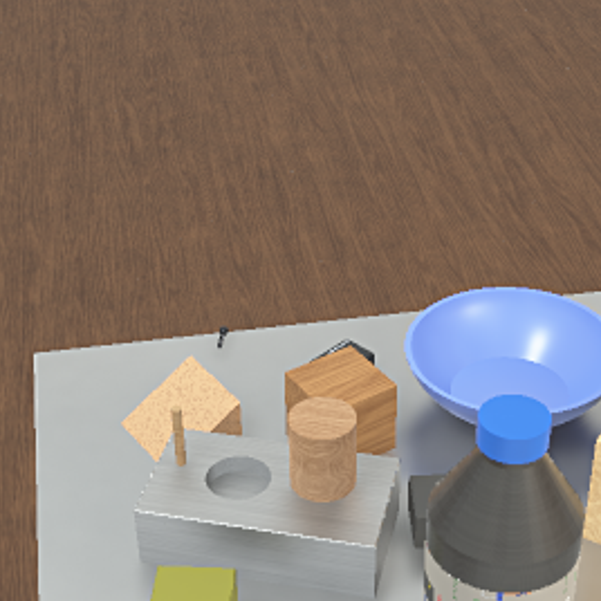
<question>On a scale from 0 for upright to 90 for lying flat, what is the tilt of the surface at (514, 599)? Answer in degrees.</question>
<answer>0 deg</answer>
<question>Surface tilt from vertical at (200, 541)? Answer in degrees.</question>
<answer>0 deg</answer>
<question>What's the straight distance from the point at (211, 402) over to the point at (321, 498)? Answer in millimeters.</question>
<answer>124 mm</answer>
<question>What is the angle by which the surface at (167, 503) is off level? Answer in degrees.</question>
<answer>2 deg</answer>
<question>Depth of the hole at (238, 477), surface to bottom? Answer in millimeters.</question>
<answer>11 mm</answer>
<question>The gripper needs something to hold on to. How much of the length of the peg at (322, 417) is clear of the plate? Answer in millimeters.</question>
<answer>43 mm</answer>
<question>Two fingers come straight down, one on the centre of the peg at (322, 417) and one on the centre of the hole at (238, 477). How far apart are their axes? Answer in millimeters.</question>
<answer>45 mm</answer>
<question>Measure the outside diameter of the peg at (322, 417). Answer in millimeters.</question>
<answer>36 mm</answer>
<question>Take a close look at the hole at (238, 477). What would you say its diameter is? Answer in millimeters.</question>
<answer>36 mm</answer>
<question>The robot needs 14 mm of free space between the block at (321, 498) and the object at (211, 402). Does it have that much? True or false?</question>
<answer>false</answer>
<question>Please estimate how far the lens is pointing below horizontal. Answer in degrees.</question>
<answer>34 deg</answer>
